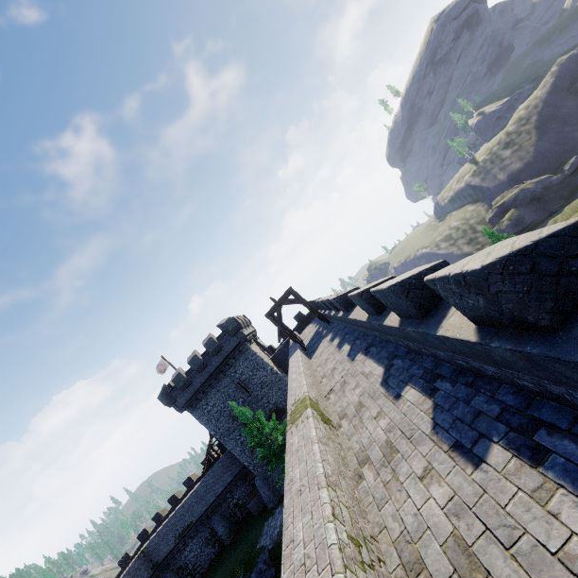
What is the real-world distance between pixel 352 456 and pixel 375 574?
313 cm

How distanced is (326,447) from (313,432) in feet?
1.49

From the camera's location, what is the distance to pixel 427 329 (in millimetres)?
5602

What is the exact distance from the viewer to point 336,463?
603 cm

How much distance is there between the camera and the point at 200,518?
3590 centimetres

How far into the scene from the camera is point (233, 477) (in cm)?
3602

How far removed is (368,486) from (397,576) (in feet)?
5.66

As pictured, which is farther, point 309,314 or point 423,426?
point 309,314

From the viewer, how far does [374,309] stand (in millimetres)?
9027

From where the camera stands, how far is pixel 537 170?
3046 inches

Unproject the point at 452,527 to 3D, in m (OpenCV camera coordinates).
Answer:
(1.99, 2.89, 3.68)

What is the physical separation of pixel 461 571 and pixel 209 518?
1670 inches

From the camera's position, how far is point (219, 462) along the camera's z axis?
3620cm

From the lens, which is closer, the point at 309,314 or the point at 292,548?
the point at 292,548

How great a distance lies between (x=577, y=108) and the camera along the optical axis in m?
75.7

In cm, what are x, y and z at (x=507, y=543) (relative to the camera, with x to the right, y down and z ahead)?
(221, 257, 307)

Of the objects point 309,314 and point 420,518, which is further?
point 309,314

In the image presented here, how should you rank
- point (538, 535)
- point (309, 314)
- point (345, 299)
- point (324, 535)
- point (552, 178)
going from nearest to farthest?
point (538, 535)
point (324, 535)
point (345, 299)
point (309, 314)
point (552, 178)

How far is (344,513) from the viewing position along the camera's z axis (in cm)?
438

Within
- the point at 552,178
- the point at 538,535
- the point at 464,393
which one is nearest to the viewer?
the point at 538,535

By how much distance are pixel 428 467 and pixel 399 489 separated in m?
0.61

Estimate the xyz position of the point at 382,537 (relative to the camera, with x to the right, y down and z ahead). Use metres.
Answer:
(1.37, 3.62, 4.42)

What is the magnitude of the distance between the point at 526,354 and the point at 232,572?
1444 inches
